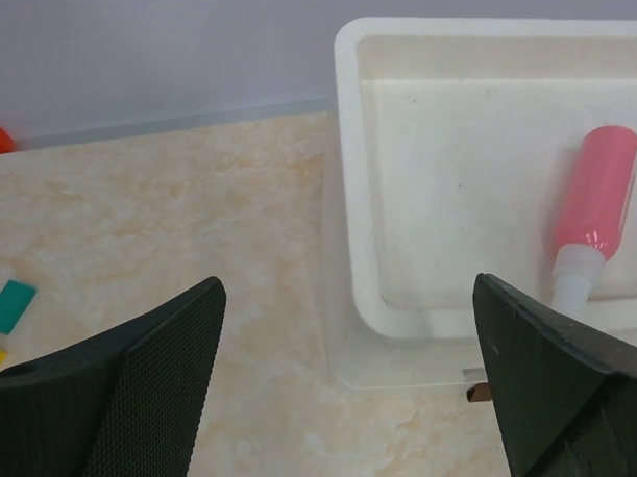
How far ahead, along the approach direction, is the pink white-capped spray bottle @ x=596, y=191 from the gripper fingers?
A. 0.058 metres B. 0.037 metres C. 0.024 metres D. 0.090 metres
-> D. 0.090 metres
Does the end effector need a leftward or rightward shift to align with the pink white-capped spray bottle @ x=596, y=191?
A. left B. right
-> B. right
